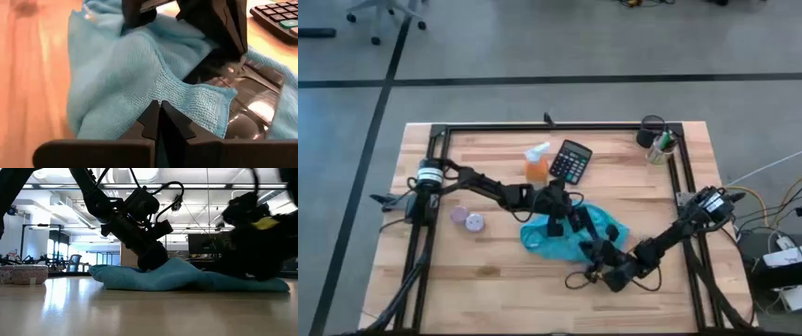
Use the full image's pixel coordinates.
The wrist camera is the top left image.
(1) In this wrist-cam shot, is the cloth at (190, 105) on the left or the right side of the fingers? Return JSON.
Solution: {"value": "right"}
